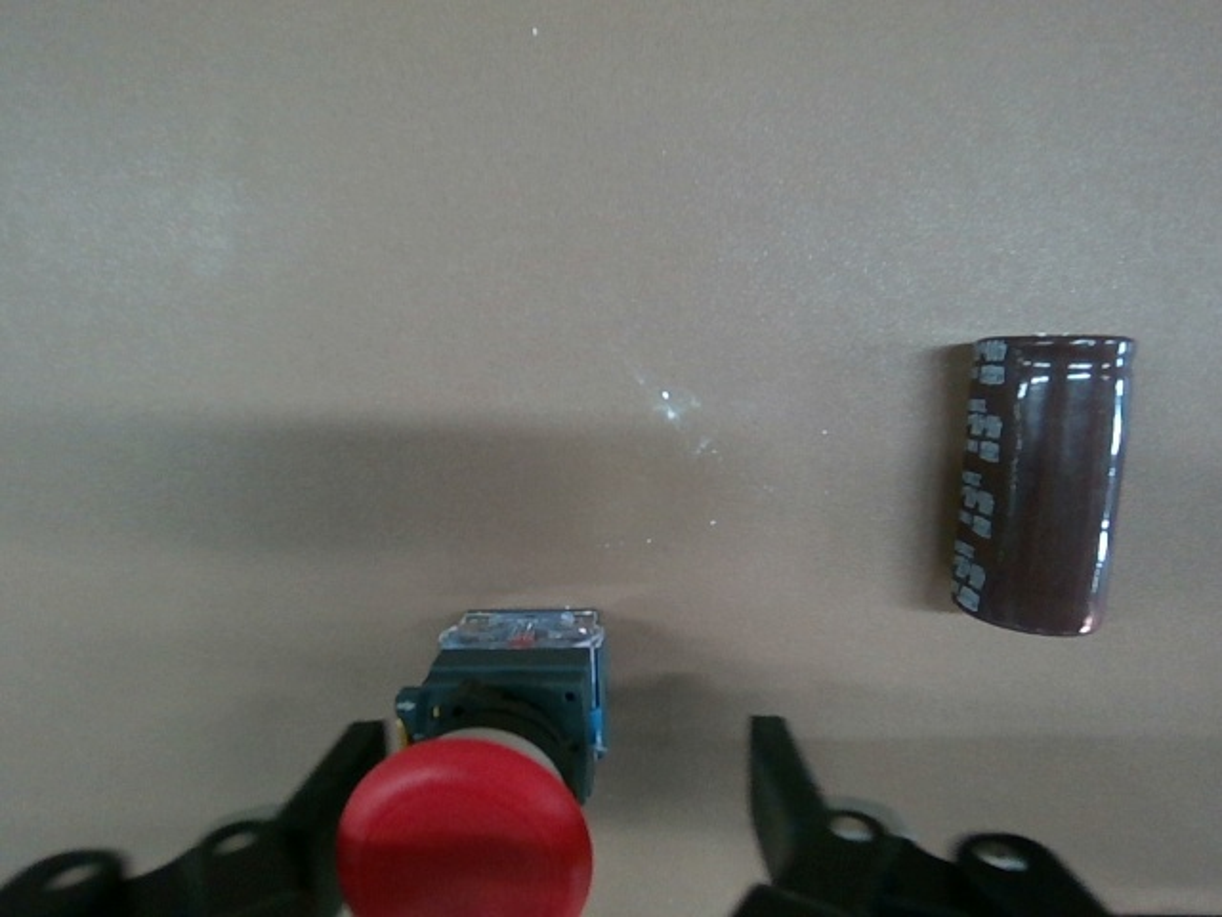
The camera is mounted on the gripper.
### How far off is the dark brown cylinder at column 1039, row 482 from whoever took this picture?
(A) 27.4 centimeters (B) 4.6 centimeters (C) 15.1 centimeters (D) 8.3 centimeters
(C) 15.1 centimeters

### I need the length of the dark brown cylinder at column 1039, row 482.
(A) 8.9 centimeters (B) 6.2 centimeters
(B) 6.2 centimeters

